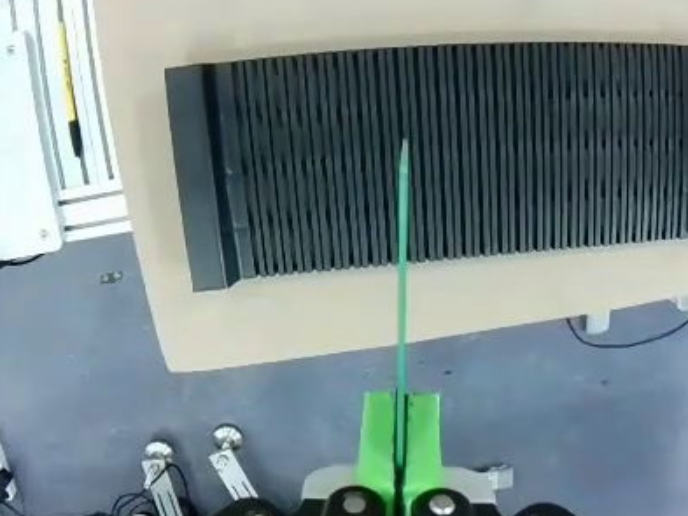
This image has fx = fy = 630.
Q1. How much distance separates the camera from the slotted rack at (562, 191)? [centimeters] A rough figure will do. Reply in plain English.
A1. From where the picture was taken, the slotted rack at (562, 191) is about 51 centimeters away.

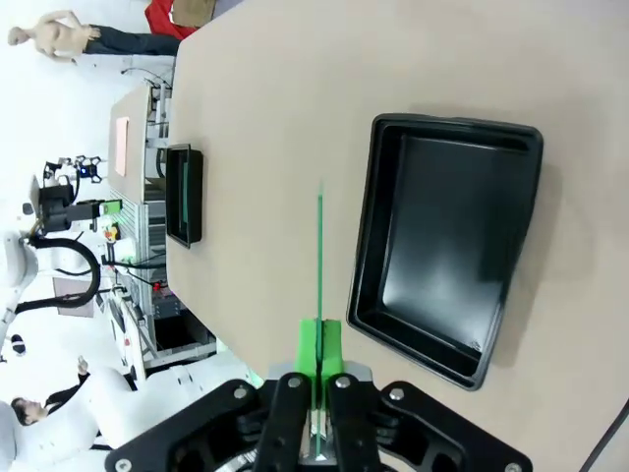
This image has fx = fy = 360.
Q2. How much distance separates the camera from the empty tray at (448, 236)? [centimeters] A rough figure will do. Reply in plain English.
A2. From where the picture was taken, the empty tray at (448, 236) is about 27 centimeters away.

